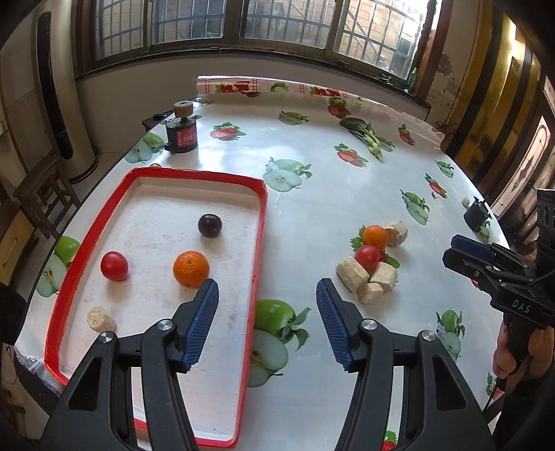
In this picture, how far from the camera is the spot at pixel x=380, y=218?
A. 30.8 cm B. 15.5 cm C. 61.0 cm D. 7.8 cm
A. 30.8 cm
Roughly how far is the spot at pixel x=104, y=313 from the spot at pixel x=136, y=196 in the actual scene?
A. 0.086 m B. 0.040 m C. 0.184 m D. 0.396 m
C. 0.184 m
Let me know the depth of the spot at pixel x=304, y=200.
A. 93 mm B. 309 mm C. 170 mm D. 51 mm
B. 309 mm
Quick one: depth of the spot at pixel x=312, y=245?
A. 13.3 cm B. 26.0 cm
B. 26.0 cm
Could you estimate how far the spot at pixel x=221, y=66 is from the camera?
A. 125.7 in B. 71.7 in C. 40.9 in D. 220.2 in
C. 40.9 in
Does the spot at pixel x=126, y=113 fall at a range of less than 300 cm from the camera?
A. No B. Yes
B. Yes
